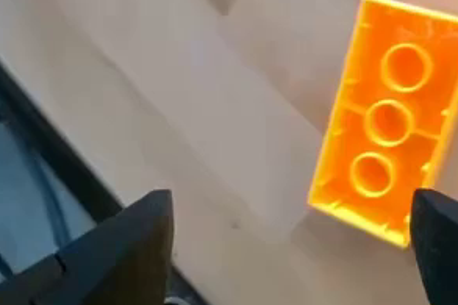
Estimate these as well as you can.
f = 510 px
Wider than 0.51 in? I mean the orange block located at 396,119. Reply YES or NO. YES
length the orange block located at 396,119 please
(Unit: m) 0.063 m
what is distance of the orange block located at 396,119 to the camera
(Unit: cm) 14.0 cm
